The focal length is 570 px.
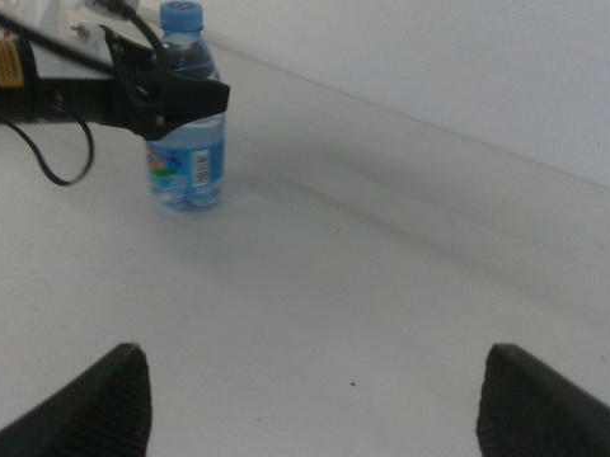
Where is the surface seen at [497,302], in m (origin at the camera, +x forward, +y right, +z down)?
(0.464, 0.153, 0.059)

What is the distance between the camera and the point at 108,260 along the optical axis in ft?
1.535

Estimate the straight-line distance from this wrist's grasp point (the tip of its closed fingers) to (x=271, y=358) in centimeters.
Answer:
29.9

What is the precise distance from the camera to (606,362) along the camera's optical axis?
427mm

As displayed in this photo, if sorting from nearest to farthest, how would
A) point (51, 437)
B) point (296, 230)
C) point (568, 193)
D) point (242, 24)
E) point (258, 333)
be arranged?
point (51, 437), point (258, 333), point (296, 230), point (568, 193), point (242, 24)

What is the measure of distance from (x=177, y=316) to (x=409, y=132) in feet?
1.121

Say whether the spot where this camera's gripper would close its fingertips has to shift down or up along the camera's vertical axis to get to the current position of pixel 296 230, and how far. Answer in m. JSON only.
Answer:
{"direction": "up", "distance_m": 0.030}

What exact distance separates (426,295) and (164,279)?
0.689 feet

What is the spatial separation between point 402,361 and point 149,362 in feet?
0.588

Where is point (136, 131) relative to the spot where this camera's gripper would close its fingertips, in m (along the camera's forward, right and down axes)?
(0.271, -0.118, -0.098)

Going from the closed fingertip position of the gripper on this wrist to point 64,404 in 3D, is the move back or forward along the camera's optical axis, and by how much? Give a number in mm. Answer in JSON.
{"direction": "back", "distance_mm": 31}

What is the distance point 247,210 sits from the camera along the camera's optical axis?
0.525 m

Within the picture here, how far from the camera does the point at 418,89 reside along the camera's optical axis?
0.648 metres

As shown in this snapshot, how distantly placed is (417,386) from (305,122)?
0.336m

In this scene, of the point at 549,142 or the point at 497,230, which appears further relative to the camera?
the point at 549,142

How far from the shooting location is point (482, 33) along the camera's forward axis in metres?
0.577

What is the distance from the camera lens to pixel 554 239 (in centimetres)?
52.4

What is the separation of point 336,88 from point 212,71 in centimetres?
29.2

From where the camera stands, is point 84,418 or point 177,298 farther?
point 177,298

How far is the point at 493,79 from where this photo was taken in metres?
0.596

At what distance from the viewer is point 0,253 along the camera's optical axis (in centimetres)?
46.4

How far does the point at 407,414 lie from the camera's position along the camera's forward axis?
1.262 feet

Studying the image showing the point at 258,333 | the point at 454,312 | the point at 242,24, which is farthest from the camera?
the point at 242,24

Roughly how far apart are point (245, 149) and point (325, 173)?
3.49 inches

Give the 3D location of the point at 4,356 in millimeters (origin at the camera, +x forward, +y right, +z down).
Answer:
(395, -208, 89)

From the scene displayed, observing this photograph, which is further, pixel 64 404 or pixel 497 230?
pixel 497 230

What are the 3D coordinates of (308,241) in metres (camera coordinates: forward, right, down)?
(0.501, 0.003, 0.012)
